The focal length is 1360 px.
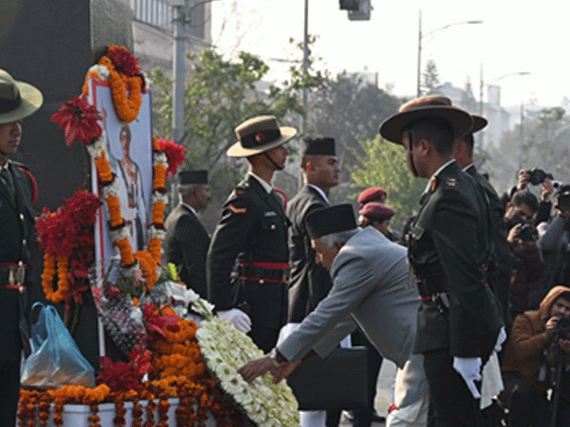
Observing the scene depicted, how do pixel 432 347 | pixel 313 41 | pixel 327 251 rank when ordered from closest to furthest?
pixel 432 347 < pixel 327 251 < pixel 313 41

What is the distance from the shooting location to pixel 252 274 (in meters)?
9.52

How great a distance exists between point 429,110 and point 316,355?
7.36 ft

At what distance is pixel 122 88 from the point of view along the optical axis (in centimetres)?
798

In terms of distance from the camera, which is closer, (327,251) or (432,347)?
(432,347)

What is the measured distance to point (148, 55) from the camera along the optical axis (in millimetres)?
59656

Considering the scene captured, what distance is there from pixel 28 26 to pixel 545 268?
5.78 meters

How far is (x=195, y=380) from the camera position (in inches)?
297

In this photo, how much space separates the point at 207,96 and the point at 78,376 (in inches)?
818

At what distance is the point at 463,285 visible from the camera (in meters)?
6.08

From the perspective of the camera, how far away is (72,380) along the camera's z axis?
23.9 feet

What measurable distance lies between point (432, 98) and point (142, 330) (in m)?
2.27

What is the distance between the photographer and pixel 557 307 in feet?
35.0

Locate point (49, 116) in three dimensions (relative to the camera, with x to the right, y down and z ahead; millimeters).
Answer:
(-1367, -565, 7873)

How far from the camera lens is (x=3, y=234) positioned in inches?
243

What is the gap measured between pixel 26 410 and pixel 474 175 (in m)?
2.89

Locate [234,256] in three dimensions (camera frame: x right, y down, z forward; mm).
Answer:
(-351, 294, 9361)

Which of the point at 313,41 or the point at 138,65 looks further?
the point at 313,41

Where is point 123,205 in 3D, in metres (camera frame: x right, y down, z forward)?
(-0.94, -0.05, 7.96)

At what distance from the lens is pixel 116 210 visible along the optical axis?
777cm

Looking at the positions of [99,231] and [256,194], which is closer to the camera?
[99,231]

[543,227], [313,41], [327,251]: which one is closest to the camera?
[327,251]

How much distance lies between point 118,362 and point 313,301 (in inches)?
106
